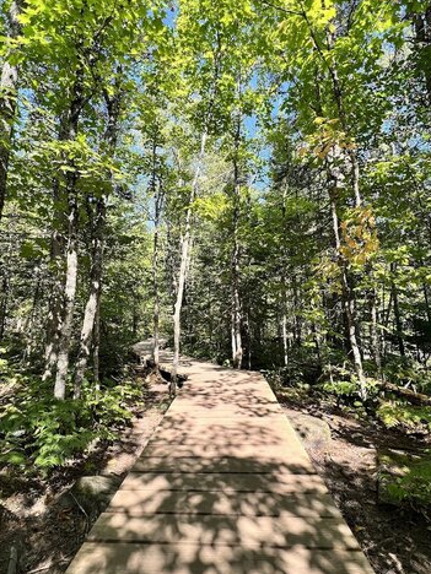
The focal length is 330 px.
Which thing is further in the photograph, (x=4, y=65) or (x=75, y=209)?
(x=75, y=209)

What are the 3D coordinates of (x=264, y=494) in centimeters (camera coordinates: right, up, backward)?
(51, -219, -363)

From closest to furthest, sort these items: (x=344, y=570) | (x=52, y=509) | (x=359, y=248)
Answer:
1. (x=344, y=570)
2. (x=52, y=509)
3. (x=359, y=248)

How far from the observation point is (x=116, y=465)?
18.5 feet

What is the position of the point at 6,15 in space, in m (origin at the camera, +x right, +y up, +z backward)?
(-4.24, 5.52, -6.25)

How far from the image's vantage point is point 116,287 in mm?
13150

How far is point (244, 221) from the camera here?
49.9 feet

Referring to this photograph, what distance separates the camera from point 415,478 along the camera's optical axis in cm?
413

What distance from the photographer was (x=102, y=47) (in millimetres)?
6058

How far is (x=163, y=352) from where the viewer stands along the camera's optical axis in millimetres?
17041

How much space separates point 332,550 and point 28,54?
24.4 ft

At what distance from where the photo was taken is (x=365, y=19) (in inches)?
228

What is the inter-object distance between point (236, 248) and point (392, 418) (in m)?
7.68

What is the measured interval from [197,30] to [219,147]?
15.5 ft

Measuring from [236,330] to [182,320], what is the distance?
9.63 meters

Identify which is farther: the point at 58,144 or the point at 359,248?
the point at 359,248

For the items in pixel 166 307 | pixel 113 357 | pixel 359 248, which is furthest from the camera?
pixel 166 307

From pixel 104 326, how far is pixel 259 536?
11161 millimetres

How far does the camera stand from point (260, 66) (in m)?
13.5

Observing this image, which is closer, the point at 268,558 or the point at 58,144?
the point at 268,558

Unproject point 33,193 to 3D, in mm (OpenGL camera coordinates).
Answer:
(-3882, 2013, -6787)

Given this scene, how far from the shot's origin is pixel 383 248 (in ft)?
27.8

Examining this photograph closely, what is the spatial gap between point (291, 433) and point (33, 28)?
22.5ft
